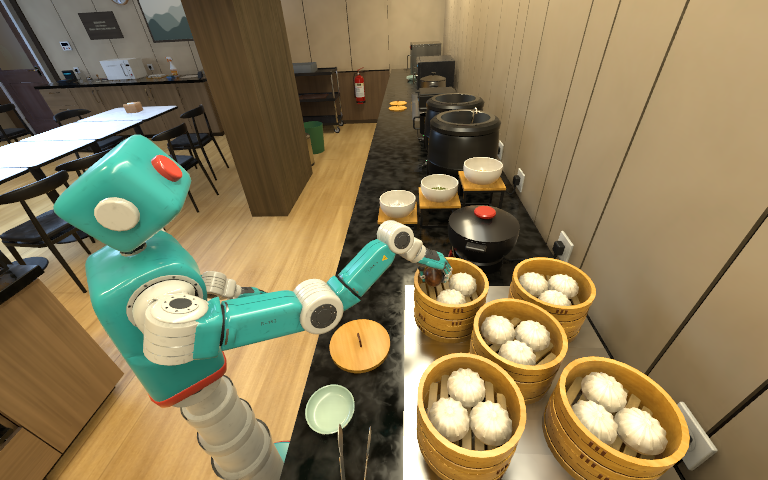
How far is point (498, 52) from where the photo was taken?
6.032 feet

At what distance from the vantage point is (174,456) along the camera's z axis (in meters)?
1.404

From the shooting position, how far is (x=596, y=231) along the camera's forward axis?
0.885m

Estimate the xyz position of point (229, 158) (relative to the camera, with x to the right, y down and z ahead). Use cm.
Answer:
(-210.2, -110.9, 438.1)

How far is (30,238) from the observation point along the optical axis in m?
2.079

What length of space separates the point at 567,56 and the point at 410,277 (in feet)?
2.894

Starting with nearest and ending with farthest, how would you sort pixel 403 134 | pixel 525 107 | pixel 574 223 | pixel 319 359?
pixel 319 359, pixel 574 223, pixel 525 107, pixel 403 134

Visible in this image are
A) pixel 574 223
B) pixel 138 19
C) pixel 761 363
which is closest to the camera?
pixel 761 363

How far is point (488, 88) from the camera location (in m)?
2.069

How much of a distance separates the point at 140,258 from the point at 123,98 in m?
6.081

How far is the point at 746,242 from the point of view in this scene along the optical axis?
50.0 centimetres

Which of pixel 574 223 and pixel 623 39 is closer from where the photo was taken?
pixel 623 39

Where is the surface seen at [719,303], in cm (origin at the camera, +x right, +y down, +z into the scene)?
(55.8, 10.6, 53.5)

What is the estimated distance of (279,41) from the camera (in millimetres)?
2852

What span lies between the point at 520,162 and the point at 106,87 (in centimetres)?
616.9

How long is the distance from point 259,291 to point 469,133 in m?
1.049

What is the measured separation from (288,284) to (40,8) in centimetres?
631.7

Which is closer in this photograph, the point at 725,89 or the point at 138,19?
the point at 725,89

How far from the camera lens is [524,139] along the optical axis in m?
1.431

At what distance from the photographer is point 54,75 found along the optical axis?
529.8 centimetres

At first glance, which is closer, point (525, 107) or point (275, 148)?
point (525, 107)

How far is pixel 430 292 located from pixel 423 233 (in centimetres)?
56.7

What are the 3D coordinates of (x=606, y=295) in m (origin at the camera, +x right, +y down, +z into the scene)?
(0.581, 0.145, 0.841)
